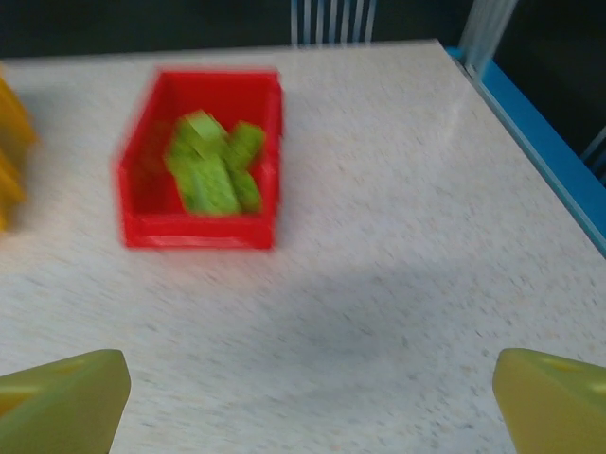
Q1. Along the approach axis only, how far from the fingertips to the red container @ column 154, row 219?
A1. 18.8 centimeters.

Q2. Which way should I jog the tool to line it up with the red container, left or right?
A2. Left.

